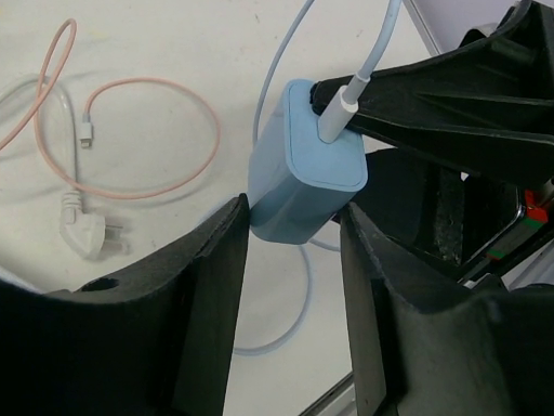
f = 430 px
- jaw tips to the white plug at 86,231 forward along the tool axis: 7 centimeters.
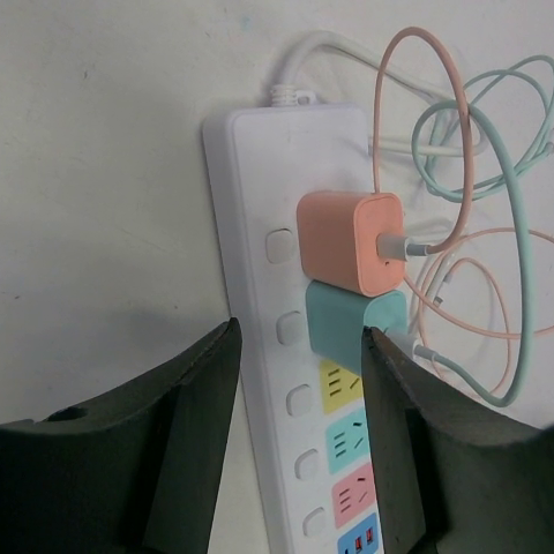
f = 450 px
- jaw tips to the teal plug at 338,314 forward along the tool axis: 4 centimeters.
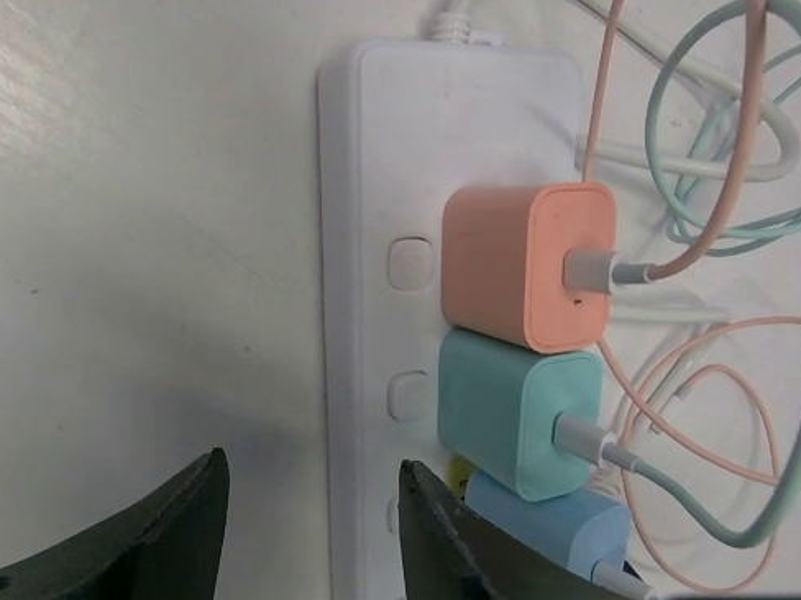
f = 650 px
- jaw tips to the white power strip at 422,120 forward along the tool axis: 9 centimeters.
